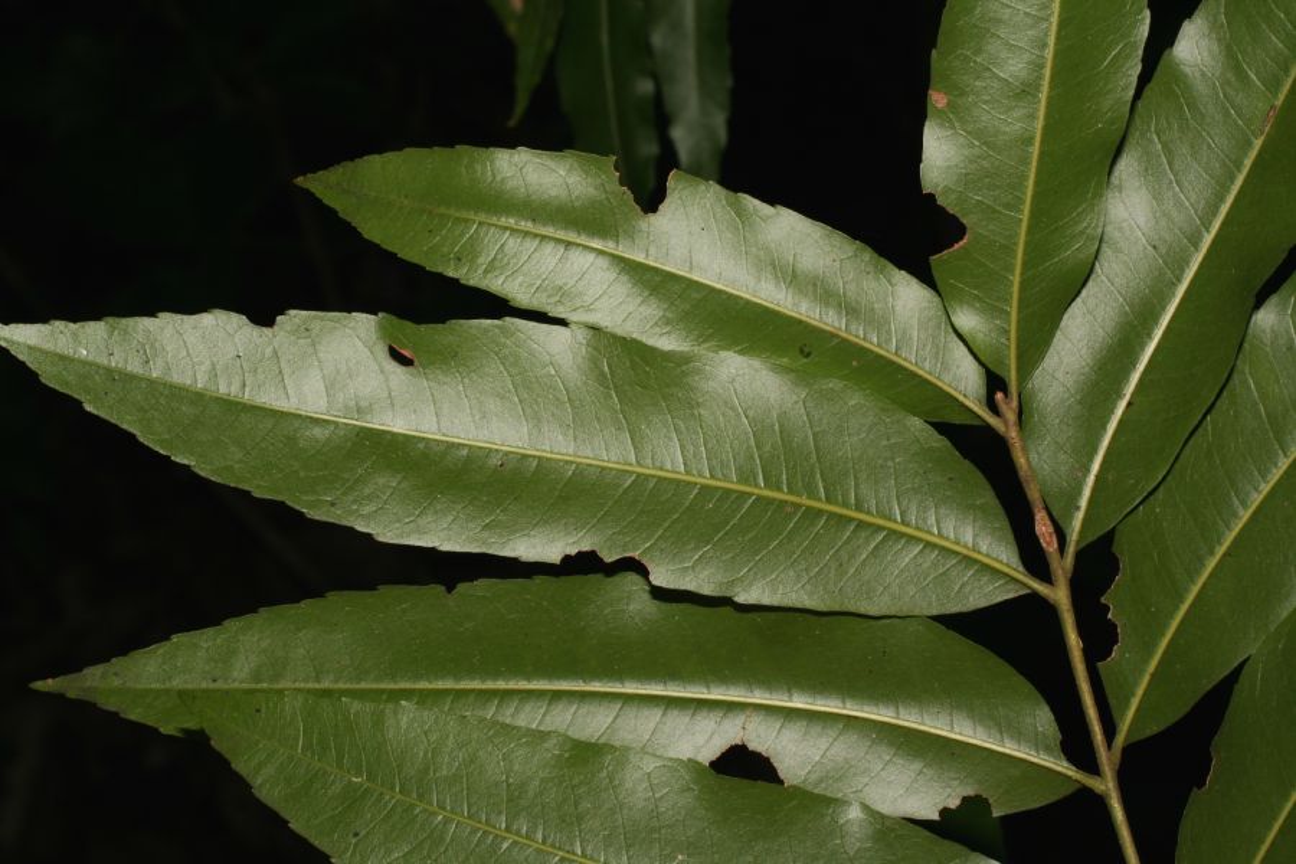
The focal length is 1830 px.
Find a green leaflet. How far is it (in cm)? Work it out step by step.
Location: (642, 684)
Endpoints: (52, 684), (1053, 727)
Apparent size = √((1053 - 52)² + (727 - 684)²) = 1002 px
True size ≈ 12.7 cm
Distance = focal length · true size / apparent size = 1830 · 12.7 / 1002 = 23.2 cm
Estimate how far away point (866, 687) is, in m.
0.233
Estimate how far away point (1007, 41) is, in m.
0.229
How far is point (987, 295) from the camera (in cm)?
23.9
